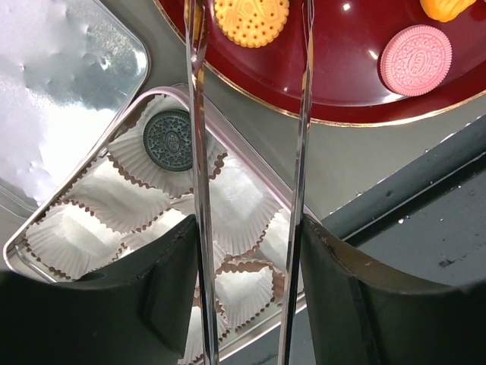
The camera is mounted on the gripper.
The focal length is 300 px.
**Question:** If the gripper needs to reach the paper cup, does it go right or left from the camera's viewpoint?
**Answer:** Left.

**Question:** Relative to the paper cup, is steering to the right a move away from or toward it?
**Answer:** Away from.

